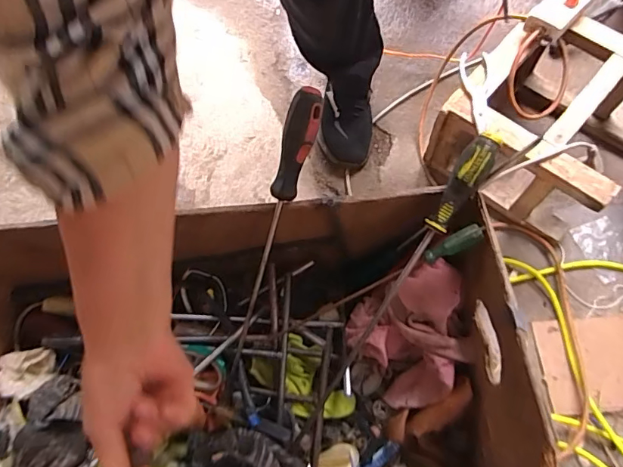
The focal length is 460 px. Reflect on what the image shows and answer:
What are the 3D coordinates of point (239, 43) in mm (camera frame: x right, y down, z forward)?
(-154, -401, 978)

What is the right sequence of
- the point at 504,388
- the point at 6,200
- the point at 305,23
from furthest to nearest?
1. the point at 6,200
2. the point at 305,23
3. the point at 504,388

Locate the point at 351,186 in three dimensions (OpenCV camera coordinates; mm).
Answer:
(72, -86, 851)

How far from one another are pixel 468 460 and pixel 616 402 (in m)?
0.331

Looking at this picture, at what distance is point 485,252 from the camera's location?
0.456 m

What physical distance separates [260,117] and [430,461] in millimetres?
655

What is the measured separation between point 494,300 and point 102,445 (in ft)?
1.164

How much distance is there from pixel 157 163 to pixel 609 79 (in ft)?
2.311

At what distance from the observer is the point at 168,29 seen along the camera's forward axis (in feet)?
1.001

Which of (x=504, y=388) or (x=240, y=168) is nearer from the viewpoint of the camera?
(x=504, y=388)

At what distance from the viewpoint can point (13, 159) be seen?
273 millimetres

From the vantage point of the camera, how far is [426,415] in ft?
1.700

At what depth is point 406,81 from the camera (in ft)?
3.077

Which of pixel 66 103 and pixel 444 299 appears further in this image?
pixel 444 299

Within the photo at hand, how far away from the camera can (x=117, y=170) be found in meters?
0.282

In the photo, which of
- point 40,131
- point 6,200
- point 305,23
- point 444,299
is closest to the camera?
point 40,131

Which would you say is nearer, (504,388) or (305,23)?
(504,388)

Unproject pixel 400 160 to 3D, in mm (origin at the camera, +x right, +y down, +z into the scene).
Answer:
(164, -136, 873)

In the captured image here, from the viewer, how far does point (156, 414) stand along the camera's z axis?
0.342m

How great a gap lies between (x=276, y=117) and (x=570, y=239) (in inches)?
22.47

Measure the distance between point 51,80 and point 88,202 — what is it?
2.87 inches

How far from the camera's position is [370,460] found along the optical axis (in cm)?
52.4

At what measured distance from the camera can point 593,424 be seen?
0.710 metres
